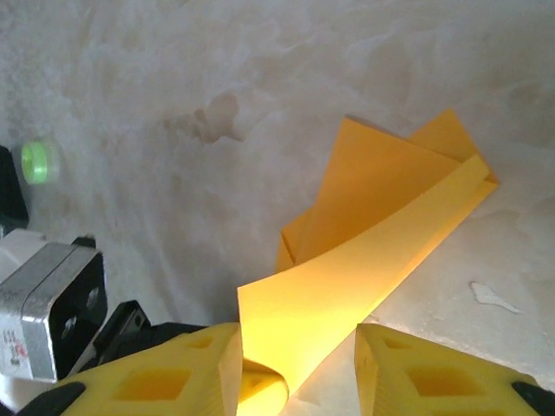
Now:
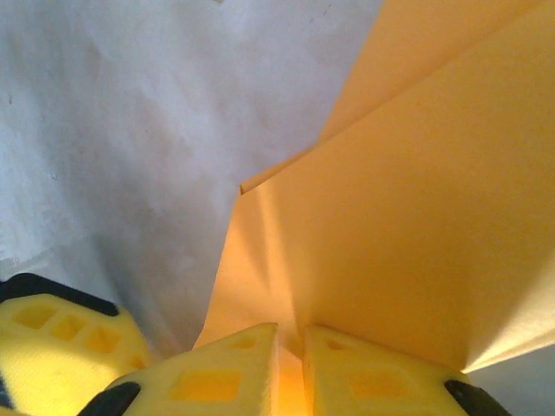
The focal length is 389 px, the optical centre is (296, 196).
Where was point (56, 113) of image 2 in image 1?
[152, 221]
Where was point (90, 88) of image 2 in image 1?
[175, 199]
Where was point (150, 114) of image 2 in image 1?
[213, 202]
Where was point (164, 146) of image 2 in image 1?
[223, 215]
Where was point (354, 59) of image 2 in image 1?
[299, 151]
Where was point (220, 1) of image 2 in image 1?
[242, 141]
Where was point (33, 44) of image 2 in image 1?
[134, 185]
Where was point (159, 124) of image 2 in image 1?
[219, 205]
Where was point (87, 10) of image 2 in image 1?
[171, 159]
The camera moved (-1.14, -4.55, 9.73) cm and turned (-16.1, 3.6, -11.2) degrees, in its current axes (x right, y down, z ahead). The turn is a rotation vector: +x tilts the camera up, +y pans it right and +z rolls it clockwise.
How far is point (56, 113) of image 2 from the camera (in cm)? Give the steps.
Same point in image 1: (152, 221)
Lens distortion: small
Corrected for the turn = (152, 221) rotated by (16.1, -3.6, 11.2) degrees = (127, 77)
Parallax in x = 127 - 56 = 71 px
Pixels from centre = 127 - 296 = -169 px
Depth = (focal length · move right - pixels from centre · move ahead) / parallax = (389 · (-1.14) - (-169) · 9.73) / 71 = (-443.46 - (-1644.37)) / 71 = 1200.91 / 71 = 16.9 cm
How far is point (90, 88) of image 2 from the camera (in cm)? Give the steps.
Same point in image 1: (175, 199)
Lens distortion: small
Corrected for the turn = (175, 199) rotated by (16.1, -3.6, 11.2) degrees = (154, 58)
Parallax in x = 154 - 90 = 64 px
Pixels from centre = 154 - 296 = -142 px
Depth = (focal length · move right - pixels from centre · move ahead) / parallax = (389 · (-1.14) - (-142) · 9.73) / 64 = (-443.46 - (-1381.66)) / 64 = 938.2 / 64 = 14.7 cm
